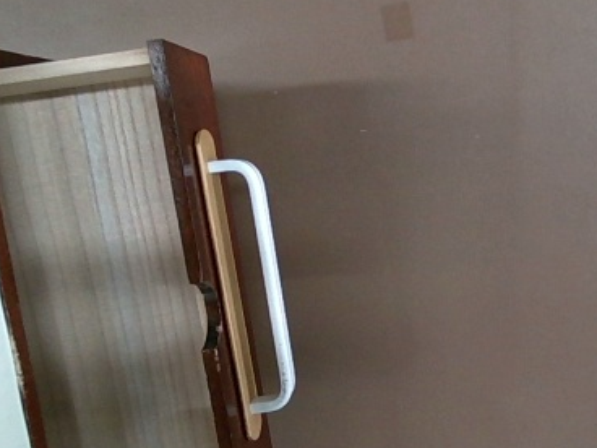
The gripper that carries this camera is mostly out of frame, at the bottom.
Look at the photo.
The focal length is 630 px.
Input: How far is the white bar handle at (274, 296) from the end effector fingertips? No need to be exact. Reply in plain English.
Output: Approximately 247 mm.
